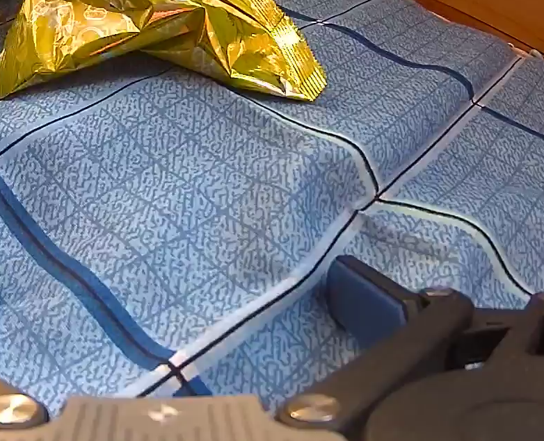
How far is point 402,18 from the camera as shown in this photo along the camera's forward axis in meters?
0.32

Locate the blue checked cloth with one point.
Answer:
(240, 193)

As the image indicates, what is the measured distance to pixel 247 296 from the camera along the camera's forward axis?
0.15 m

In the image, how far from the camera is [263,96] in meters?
0.22

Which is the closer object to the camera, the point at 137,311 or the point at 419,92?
the point at 137,311

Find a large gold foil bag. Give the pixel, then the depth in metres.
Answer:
(142,19), 0.195 metres

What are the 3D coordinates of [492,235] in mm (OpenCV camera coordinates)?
(84, 8, 186)

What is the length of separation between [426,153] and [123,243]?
13.4 cm

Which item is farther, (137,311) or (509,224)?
(509,224)

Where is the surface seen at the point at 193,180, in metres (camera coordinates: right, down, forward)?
(-0.027, -0.014, 0.180)

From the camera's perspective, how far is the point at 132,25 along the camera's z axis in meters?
0.20

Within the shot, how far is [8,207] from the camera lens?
0.520 ft

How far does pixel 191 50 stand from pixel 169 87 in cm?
1.8

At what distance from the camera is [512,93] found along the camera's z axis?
0.27 metres

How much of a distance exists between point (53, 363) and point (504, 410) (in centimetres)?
10.9

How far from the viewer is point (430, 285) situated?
16.5 cm

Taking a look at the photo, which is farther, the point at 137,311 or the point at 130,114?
the point at 130,114

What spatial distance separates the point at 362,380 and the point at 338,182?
0.12 meters

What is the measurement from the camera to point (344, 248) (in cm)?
17.4
